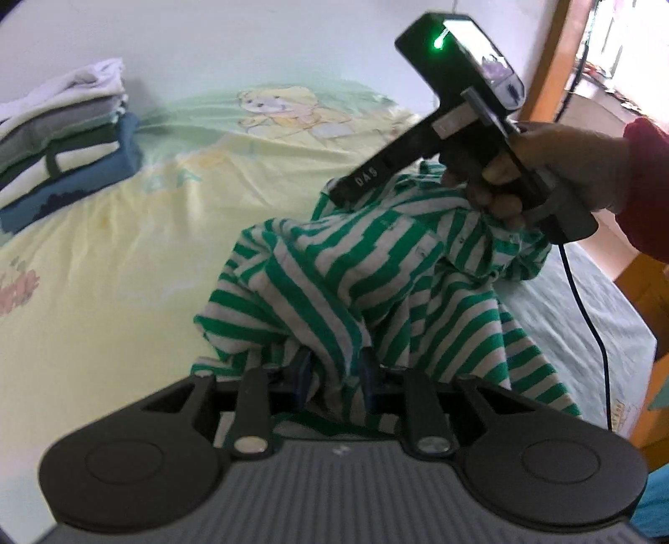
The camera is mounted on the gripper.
Does pixel (x=608, y=315) appear closer to the camera than pixel (x=363, y=106) in this picture?
Answer:
yep
Determine whether pixel (x=264, y=77) or pixel (x=158, y=170) is closer to the camera.
Answer:
Pixel (x=158, y=170) is closest.
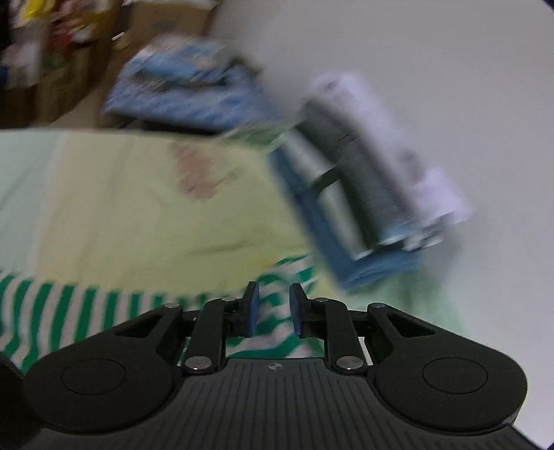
Does pixel (x=343, y=11) appear closer to the camera than pixel (x=93, y=68) in this picture?
Answer:
yep
Determine whether pixel (x=232, y=195) or pixel (x=363, y=161) is closer to the camera.
Answer:
Pixel (x=363, y=161) is closest.
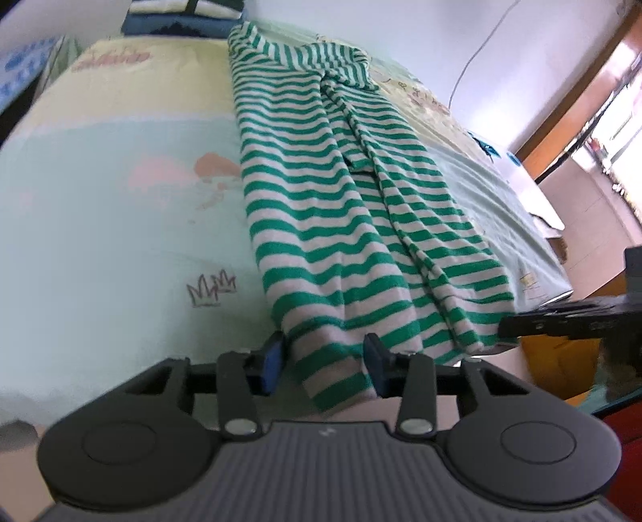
Does pixel (x=250, y=242) appear closer to the camera than pixel (x=476, y=290) in this picture?
Answer:
yep
Determine whether pixel (x=368, y=236) or pixel (x=478, y=100) is closer to the camera.
Answer:
Pixel (x=368, y=236) is closest.
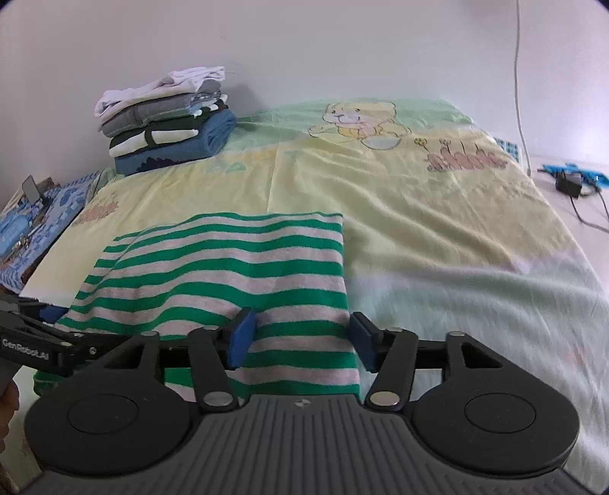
Does pixel (x=87, y=321) appear closer to the camera than pixel (x=223, y=336) in this picture?
Answer:
nope
Determine whether pixel (x=285, y=325) or pixel (x=157, y=395) is closer to the camera.
Answer:
Pixel (x=157, y=395) is closest.
